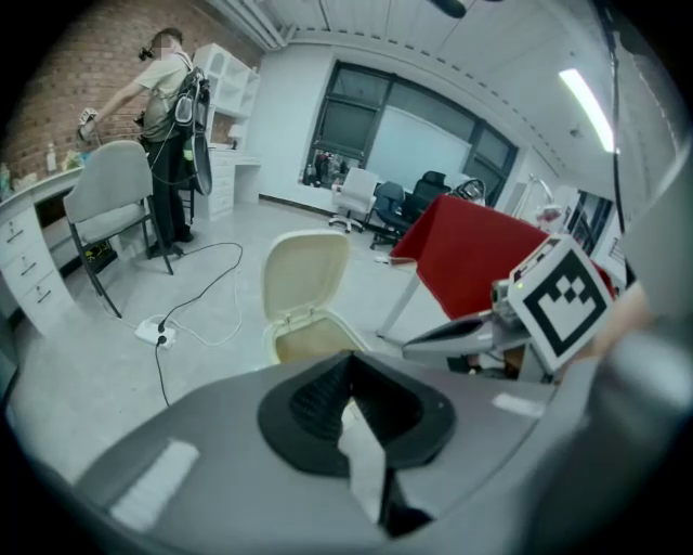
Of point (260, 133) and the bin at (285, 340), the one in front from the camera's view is the bin at (285, 340).
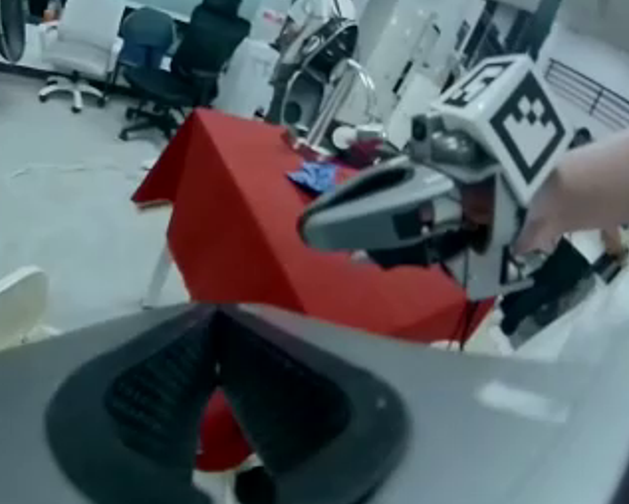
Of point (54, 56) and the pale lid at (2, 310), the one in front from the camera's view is the pale lid at (2, 310).
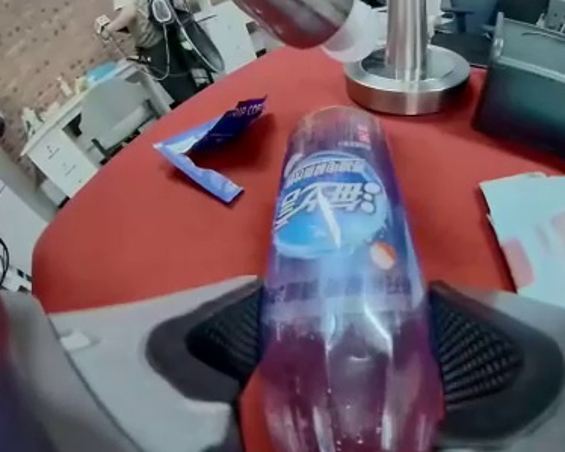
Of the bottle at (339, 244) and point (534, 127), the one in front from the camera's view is the bottle at (339, 244).
